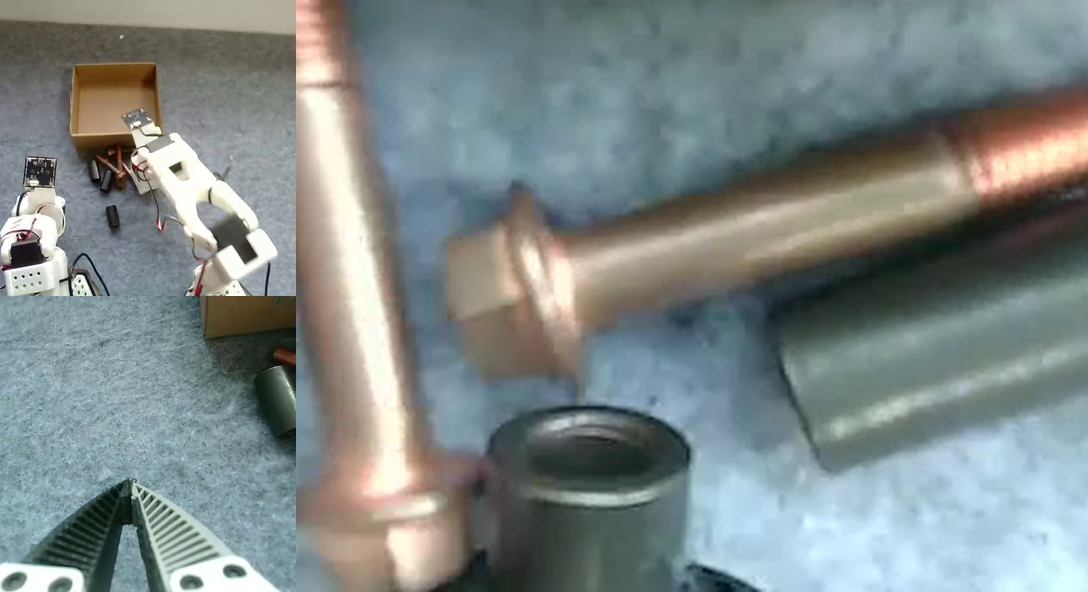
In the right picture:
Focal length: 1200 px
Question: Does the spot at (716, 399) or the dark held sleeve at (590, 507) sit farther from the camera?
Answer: the spot at (716, 399)

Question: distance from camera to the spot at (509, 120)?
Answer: about 11.8 cm

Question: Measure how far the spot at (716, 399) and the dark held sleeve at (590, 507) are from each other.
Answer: about 2.9 cm

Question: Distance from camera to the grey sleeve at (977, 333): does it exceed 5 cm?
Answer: yes

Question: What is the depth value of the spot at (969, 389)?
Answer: about 11.7 cm

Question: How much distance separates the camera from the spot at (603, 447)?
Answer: about 11.1 cm

